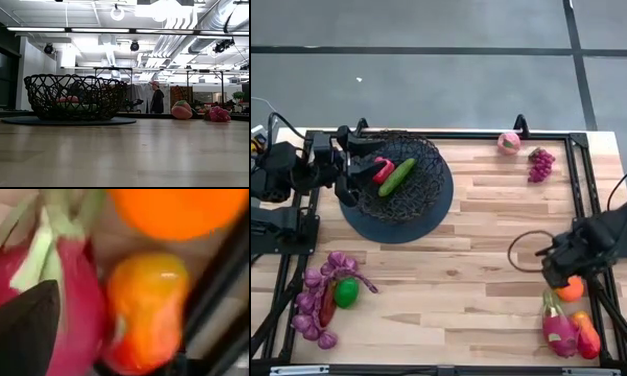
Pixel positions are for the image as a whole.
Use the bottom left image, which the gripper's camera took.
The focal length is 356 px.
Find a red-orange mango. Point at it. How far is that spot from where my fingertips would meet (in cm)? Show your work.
Where the fingertips would meet: pixel (173, 291), depth: about 10.9 cm
Red-orange mango: pixel (144, 312), depth: about 24.2 cm
Forward = object depth - fingertip depth = 24.2 - 10.9 = 13.3 cm
Right of the fingertips: about -0.7 cm
Down from the fingertips: about 3.7 cm
Distance = sqrt(forward^2 + right^2 + down^2) = sqrt(13.3^2 + (-0.7)^2 + 3.7^2) = 13.8 cm
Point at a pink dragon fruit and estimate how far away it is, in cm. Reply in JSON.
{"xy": [80, 305], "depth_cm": 21.5}
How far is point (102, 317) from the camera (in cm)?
23.6
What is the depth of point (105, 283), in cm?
27.4
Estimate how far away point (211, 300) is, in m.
0.278
